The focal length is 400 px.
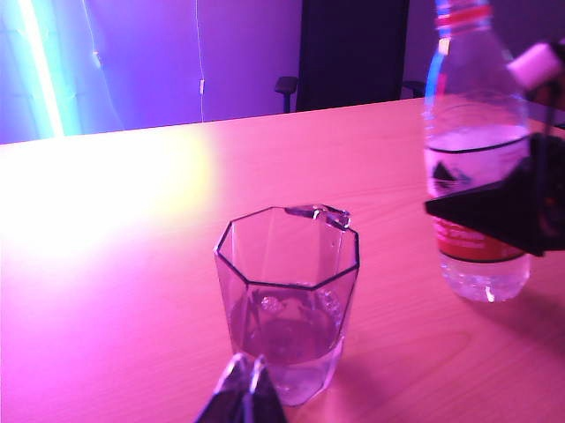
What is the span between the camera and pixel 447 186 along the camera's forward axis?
0.282 metres

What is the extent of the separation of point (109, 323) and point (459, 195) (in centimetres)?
27.3

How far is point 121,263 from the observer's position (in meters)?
0.369

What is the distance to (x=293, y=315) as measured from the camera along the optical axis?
204mm

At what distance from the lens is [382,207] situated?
473 mm

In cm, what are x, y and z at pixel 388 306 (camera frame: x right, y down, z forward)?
(8.1, 7.7, 33.0)

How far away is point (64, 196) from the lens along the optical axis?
0.477 metres

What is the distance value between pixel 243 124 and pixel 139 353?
0.519 metres

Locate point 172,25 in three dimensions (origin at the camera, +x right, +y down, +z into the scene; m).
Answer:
(-0.483, -0.773, 1.657)

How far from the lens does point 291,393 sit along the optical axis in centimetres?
24.1

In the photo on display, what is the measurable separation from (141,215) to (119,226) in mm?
29

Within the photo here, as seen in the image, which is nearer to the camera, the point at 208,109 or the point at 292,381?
the point at 292,381

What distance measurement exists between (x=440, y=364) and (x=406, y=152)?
40.8 cm

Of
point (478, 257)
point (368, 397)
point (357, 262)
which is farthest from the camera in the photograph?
point (478, 257)

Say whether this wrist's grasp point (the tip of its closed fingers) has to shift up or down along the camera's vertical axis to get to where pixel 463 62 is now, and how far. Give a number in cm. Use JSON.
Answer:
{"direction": "up", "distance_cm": 13.4}

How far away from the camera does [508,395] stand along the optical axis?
0.857 ft

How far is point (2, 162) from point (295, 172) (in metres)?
0.407

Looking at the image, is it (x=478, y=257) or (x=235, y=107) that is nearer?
(x=478, y=257)

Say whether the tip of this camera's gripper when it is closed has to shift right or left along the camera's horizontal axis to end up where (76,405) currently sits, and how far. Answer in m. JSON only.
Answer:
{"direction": "left", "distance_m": 0.122}

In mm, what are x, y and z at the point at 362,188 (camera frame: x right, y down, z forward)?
(93, -32, 517)

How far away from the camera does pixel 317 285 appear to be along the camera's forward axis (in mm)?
192

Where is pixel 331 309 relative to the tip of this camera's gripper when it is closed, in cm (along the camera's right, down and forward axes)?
(3.1, 1.3, 11.6)

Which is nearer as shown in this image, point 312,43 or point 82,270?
point 82,270

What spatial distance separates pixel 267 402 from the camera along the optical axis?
3.14 inches

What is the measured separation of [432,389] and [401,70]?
168.0 centimetres

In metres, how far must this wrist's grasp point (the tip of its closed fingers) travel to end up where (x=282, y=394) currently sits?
0.162

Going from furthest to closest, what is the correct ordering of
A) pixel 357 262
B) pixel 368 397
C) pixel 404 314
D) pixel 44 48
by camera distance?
pixel 44 48 > pixel 404 314 > pixel 368 397 > pixel 357 262
